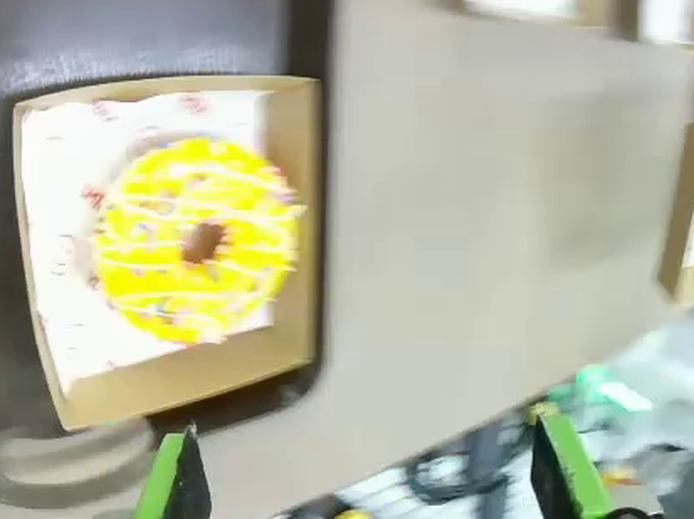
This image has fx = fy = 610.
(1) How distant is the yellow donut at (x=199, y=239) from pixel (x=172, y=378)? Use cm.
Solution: 7.8
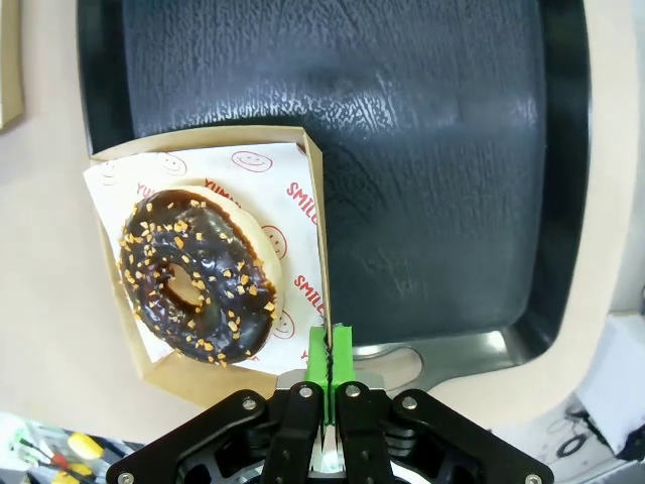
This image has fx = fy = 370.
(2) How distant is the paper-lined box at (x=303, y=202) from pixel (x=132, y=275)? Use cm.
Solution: 9.4
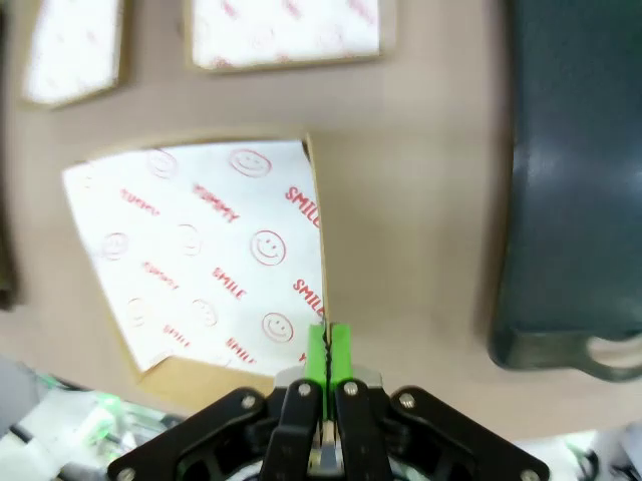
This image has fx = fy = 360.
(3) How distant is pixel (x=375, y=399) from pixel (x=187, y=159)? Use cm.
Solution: 11.6
